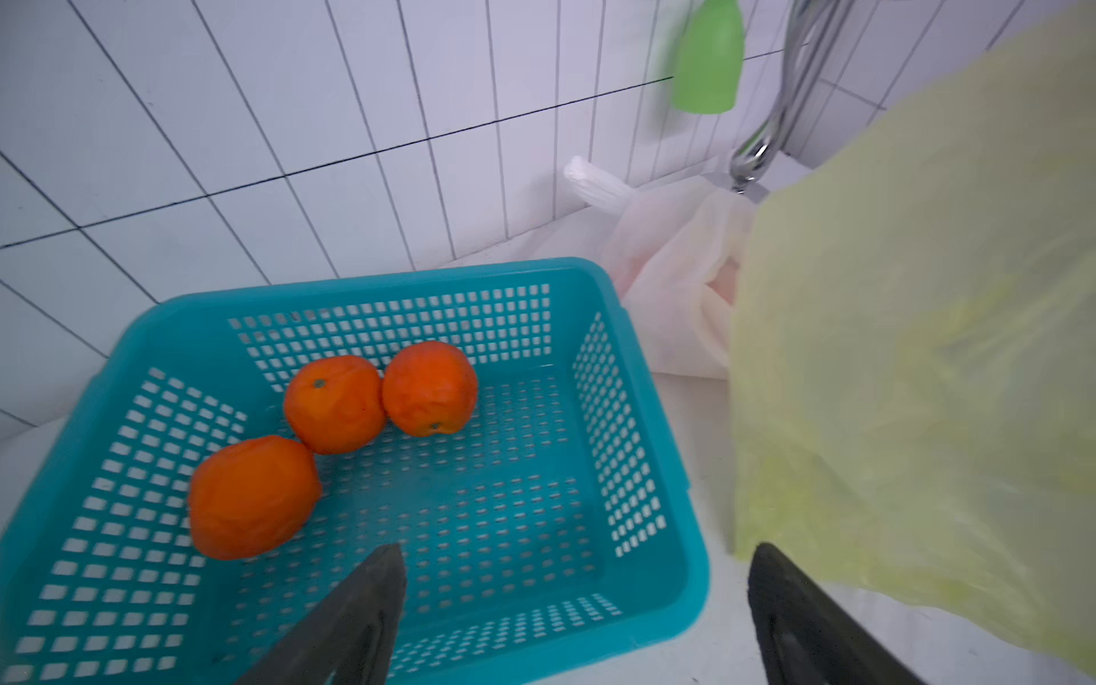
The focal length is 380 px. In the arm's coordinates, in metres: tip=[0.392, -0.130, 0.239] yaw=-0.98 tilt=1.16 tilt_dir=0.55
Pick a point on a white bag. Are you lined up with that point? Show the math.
White bag: at (671, 253)
Spot straight below the gripper: (545, 624)
Gap right in the picture: about 0.101 m
Gap up in the picture: about 0.245 m
Picture right, in the arm's axes = (cos(yaw), sin(yaw)) = (cos(-0.98), sin(-0.98)) = (0.557, -0.830)
Picture up, in the arm's axes = (-sin(yaw), cos(yaw)) = (0.830, 0.557)
Move = gap right * picture right + gap up * picture up = 0.101 * (0.557, -0.830) + 0.245 * (0.830, 0.557) = (0.260, 0.053) m
Goal = tip + move = (0.392, -0.130) + (0.260, 0.053) = (0.652, -0.077) m
Distance to move = sqrt(0.260^2 + 0.053^2) = 0.265 m
Lined up (within 0.02 m)? 0.265 >= 0.02, so no
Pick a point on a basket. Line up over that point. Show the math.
Basket: at (534, 510)
Spot straight below the gripper: (545, 624)
Gap right in the picture: about -0.007 m
Gap up in the picture: about 0.078 m
Picture right, in the arm's axes = (cos(yaw), sin(yaw)) = (cos(-0.98), sin(-0.98)) = (0.557, -0.830)
Picture up, in the arm's axes = (-sin(yaw), cos(yaw)) = (0.830, 0.557)
Move = gap right * picture right + gap up * picture up = -0.007 * (0.557, -0.830) + 0.078 * (0.830, 0.557) = (0.061, 0.049) m
Goal = tip + move = (0.392, -0.130) + (0.061, 0.049) = (0.453, -0.081) m
Distance to move = sqrt(0.061^2 + 0.049^2) = 0.078 m
Already lined up (within 0.02 m)? 0.078 >= 0.02, so no
